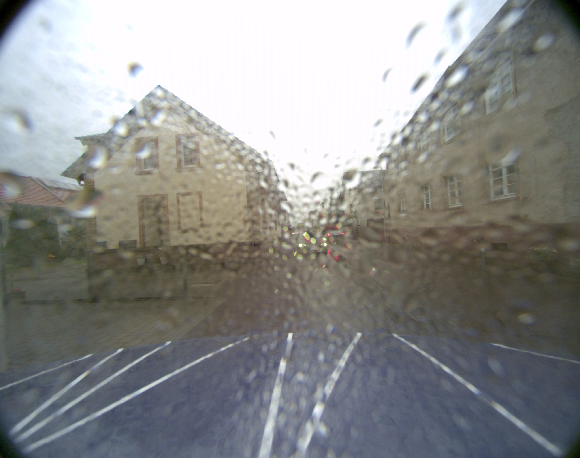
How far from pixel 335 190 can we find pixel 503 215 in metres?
30.2

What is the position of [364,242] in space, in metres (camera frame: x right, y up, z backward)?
(7.36, -1.08, -20.41)

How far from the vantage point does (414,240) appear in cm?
1213

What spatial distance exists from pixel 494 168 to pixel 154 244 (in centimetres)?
1571

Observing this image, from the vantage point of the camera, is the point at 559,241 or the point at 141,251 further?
the point at 141,251

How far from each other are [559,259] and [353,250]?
30.7 feet

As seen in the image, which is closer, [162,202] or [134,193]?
[134,193]

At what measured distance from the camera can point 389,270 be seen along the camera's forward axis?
7544 mm

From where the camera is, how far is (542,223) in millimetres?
5440

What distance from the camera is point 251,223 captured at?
33.2 ft

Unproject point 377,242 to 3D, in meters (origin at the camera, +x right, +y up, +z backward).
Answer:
(7.81, -0.98, -18.37)

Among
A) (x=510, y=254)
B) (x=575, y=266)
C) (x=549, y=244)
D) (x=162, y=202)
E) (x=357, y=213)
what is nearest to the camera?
(x=575, y=266)

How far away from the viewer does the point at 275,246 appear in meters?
15.9

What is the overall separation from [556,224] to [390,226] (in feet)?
34.9

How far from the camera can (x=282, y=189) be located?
16.0 meters

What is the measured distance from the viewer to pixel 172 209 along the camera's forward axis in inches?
414

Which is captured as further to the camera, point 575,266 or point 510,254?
point 510,254

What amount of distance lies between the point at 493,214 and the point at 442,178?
10.4ft

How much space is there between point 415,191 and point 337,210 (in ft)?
75.3

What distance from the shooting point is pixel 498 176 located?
7174mm

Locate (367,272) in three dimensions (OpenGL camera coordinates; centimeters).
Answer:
(278, -149, -736)

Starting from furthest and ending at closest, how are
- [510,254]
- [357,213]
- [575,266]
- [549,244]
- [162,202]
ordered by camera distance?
[357,213] → [162,202] → [510,254] → [549,244] → [575,266]

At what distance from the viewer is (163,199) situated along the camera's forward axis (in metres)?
10.5
